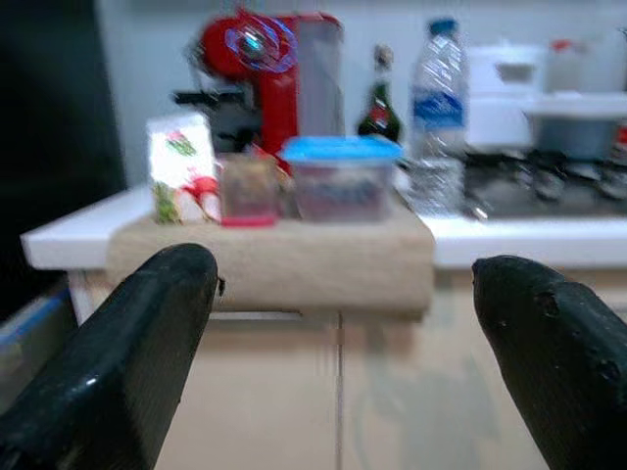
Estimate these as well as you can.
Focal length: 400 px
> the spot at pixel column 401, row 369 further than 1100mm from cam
no
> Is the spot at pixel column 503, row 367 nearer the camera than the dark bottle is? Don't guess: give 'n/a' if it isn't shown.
yes
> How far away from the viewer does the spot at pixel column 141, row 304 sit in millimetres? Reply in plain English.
Somewhere near 67mm.
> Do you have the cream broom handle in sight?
no
